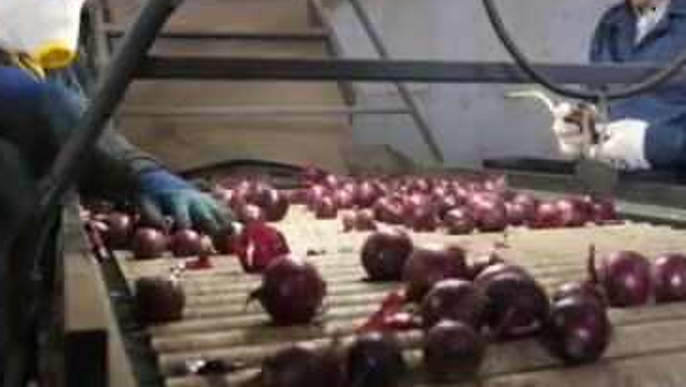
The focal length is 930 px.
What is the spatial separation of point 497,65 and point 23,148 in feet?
3.72

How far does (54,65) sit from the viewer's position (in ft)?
7.05

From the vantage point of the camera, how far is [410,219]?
245 cm

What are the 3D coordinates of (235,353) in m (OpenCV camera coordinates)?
(-0.13, 0.20, 1.16)

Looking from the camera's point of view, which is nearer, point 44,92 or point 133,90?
point 44,92

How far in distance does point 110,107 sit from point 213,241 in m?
0.92

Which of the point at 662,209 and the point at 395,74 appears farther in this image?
the point at 662,209

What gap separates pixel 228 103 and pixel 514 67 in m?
3.07

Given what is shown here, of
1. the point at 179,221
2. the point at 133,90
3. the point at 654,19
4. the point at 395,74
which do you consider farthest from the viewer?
the point at 133,90

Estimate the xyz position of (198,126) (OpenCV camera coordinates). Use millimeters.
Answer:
(-666, -311, 4308)

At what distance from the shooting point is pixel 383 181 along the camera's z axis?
353cm

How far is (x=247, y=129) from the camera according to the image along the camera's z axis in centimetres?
434

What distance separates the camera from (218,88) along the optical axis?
4464mm

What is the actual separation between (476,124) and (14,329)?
6.80 metres

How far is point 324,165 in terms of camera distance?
4424 millimetres

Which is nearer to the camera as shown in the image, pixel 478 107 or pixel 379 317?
pixel 379 317

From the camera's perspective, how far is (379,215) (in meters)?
2.56

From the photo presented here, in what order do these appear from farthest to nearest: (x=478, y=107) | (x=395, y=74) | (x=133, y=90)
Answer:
(x=478, y=107), (x=133, y=90), (x=395, y=74)

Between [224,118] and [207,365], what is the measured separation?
3338 millimetres

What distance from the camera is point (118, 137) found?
2719 millimetres

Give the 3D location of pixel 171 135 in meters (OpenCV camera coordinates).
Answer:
(-0.77, -0.26, 4.24)

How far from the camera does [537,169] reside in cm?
578

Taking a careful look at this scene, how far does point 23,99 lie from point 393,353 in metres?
1.28
